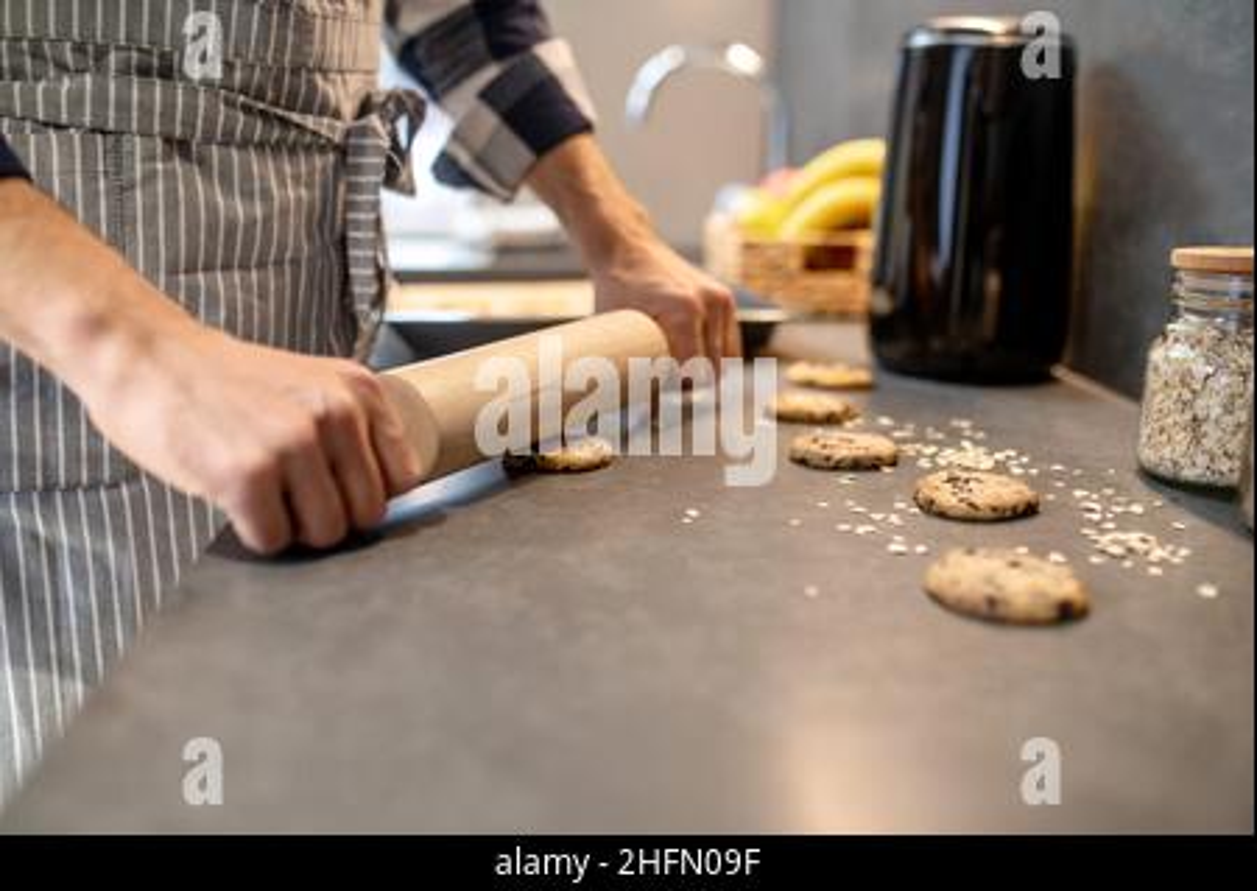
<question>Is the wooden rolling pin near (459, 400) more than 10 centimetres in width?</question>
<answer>No.</answer>
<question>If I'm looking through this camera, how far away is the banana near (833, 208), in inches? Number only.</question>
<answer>73.8</answer>
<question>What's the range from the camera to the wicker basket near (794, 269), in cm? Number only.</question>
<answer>187.4</answer>
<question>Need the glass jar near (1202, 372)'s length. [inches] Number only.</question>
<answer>5.6</answer>
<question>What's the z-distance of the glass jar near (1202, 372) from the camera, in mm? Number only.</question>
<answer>1097</answer>
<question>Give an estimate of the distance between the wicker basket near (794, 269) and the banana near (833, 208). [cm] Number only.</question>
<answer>7.5</answer>
